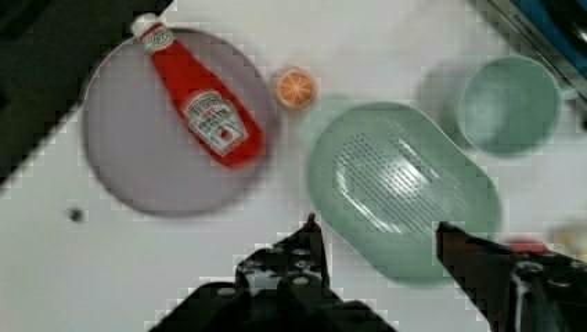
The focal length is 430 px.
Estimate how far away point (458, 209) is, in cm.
53.9
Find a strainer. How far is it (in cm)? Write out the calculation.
Pixel: (396, 183)
Endpoints: (340, 236), (442, 134)
Size in pixels = √((442 − 340)² + (236 − 134)²) = 144 px
True size ≈ 17.9 cm
Distance from the camera = focal length × true size ÷ size in pixels = 430 × 17.9 ÷ 144 = 53.5 cm
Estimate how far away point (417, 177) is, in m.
0.547
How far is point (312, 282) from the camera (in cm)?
10.9
